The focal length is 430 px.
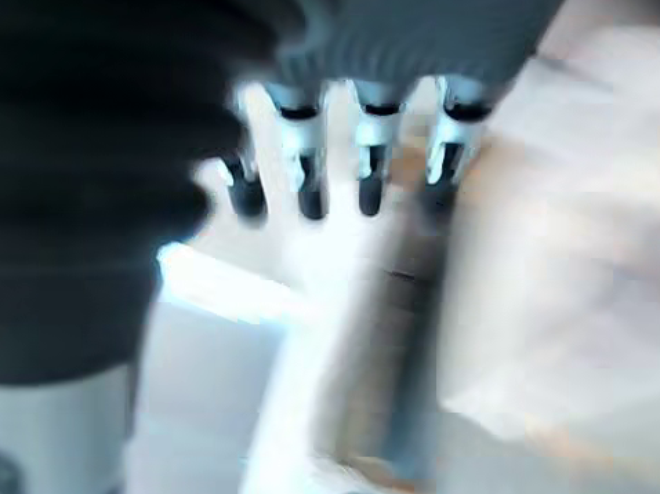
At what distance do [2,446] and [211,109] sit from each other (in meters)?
0.066

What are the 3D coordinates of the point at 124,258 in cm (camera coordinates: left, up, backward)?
(3.0, -0.2, -6.5)

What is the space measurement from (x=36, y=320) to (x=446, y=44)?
0.095 m

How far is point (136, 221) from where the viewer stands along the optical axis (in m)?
0.062

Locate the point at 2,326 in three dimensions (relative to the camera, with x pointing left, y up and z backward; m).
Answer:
(0.047, -0.011, -0.061)

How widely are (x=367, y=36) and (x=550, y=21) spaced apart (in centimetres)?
4.0

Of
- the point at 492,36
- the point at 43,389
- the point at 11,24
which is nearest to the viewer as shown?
the point at 11,24

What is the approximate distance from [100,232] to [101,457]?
0.065m

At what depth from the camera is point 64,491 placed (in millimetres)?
92

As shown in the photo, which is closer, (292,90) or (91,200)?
(91,200)

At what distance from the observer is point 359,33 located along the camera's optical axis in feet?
0.314

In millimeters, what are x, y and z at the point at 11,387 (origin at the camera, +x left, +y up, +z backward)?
(50, -22, -66)

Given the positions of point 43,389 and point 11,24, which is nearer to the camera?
point 11,24

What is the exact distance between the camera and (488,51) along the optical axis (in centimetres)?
10.2

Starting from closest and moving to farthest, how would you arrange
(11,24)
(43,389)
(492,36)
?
(11,24) < (43,389) < (492,36)

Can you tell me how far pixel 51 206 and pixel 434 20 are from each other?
0.253 ft

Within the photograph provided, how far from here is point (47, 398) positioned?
6.9 cm

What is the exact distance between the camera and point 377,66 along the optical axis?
113mm

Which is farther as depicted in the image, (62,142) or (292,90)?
(292,90)

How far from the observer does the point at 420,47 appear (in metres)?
0.101

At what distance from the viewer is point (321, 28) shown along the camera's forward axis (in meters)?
0.084

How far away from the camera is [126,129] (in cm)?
5.6
